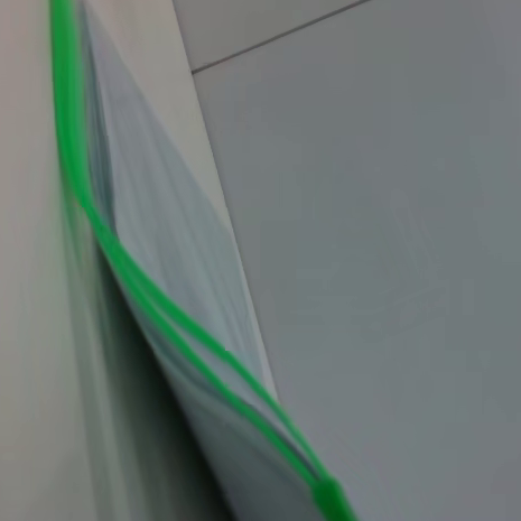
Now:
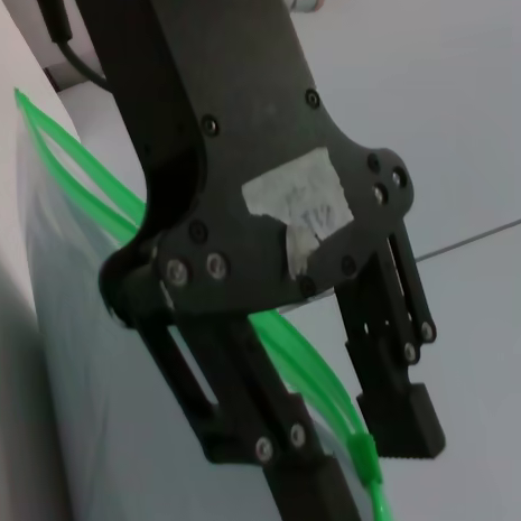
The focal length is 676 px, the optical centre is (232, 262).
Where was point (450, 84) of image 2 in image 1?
out of view
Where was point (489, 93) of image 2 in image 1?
out of view
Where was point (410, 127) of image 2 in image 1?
out of view
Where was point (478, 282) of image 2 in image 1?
out of view
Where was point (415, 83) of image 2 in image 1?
out of view
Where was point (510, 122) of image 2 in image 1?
out of view
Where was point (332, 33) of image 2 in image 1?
out of view
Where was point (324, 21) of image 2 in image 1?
out of view
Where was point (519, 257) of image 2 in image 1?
out of view
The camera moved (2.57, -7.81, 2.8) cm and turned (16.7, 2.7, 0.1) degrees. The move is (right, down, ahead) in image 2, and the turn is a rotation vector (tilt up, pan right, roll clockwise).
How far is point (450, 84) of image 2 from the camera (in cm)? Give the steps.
Same point in image 1: out of view, so can't triangulate
Depth ≈ 68.3 cm
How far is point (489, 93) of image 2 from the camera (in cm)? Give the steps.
Same point in image 1: out of view, so can't triangulate
Depth ≈ 66.4 cm
